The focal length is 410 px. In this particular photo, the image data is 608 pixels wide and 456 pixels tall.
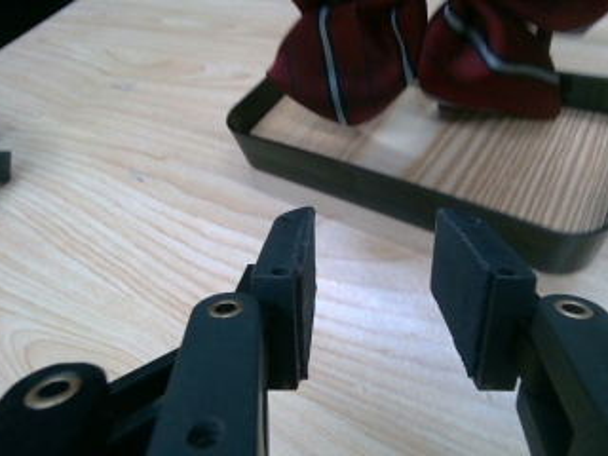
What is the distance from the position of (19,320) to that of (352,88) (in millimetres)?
211

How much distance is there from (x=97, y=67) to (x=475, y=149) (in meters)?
0.35

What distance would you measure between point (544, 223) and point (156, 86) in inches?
12.11

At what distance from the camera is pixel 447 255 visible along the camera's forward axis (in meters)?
0.09

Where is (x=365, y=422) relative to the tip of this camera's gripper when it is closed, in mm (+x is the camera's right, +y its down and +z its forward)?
(4, 67, 42)

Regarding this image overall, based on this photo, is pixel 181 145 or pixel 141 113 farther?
pixel 141 113

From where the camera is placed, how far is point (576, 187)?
0.18 meters

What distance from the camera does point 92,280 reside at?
0.23 meters

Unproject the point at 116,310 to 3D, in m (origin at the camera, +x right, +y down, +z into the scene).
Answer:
(-0.094, 0.042, 0.217)

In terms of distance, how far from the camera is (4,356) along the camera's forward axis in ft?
0.72

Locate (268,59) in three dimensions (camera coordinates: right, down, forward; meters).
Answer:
(-0.027, -0.132, 0.328)

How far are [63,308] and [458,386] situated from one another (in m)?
0.20

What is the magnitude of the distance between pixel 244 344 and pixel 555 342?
47mm

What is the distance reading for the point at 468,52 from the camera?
180 mm

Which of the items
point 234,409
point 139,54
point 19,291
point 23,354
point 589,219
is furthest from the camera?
point 139,54

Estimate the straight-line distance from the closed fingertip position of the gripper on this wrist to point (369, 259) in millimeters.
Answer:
84

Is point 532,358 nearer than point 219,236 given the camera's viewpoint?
Yes

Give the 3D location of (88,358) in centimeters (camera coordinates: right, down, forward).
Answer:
(-10.1, 6.2, 20.4)

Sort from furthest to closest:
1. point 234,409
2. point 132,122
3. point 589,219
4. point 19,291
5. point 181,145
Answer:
point 132,122, point 181,145, point 19,291, point 589,219, point 234,409

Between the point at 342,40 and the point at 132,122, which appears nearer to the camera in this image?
the point at 342,40

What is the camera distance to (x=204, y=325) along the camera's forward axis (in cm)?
6.7

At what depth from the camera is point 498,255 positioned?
7.6cm

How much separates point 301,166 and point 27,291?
16.8cm

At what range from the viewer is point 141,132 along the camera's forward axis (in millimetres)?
312

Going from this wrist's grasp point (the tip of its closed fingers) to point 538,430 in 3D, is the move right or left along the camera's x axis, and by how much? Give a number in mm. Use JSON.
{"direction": "right", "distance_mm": 18}

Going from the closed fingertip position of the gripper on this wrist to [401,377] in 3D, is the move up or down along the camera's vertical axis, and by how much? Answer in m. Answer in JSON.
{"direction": "down", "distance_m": 0.052}

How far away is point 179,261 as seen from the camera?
225 mm
